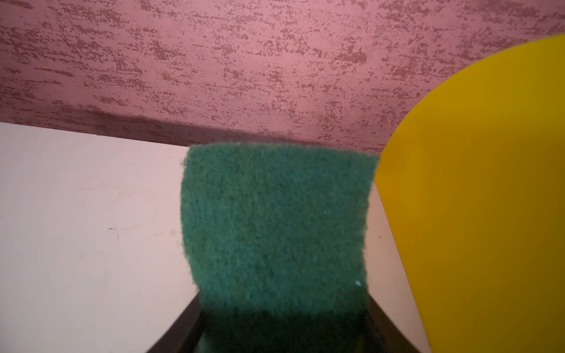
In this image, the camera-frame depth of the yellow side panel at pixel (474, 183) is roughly 9.9 centimetres.
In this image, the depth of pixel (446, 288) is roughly 10.7 centimetres.
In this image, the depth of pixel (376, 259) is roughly 14.3 centimetres.
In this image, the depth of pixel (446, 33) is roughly 25.8 centimetres.
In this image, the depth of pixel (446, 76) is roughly 29.2 centimetres.
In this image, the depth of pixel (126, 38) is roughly 28.8 centimetres.
